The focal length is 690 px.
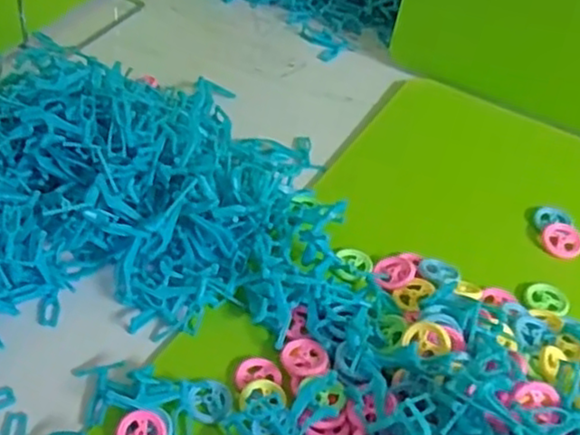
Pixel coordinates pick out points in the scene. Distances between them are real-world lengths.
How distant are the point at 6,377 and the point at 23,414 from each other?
29 millimetres

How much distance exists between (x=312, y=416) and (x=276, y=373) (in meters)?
0.04

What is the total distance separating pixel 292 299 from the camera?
477 millimetres

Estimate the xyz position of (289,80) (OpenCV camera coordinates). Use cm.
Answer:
(-0.4, -12.9, 67.2)

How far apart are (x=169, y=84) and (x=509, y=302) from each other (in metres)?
0.35

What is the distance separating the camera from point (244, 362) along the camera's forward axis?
0.44 meters

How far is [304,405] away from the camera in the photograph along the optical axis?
0.41m

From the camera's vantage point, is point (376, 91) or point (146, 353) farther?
point (376, 91)

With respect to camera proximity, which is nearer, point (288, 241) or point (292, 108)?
point (288, 241)

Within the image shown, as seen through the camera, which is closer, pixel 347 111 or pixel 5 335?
pixel 5 335

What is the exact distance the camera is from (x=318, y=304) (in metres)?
0.47

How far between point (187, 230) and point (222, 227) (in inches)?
0.98

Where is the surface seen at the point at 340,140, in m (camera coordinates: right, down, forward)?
(0.041, -0.066, 0.621)

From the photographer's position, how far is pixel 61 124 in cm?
48.6

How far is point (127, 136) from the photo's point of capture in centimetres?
48.8

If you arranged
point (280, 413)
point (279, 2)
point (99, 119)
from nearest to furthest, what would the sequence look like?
point (280, 413) → point (99, 119) → point (279, 2)

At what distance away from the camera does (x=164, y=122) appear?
521mm

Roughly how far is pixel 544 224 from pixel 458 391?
21.9cm

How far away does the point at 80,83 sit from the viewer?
49.4cm

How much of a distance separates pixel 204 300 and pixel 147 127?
0.456ft

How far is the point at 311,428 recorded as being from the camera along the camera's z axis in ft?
1.35

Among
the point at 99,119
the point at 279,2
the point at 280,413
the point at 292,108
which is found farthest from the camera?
the point at 279,2

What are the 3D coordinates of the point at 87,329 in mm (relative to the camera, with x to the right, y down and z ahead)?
(-136, 75, 448)
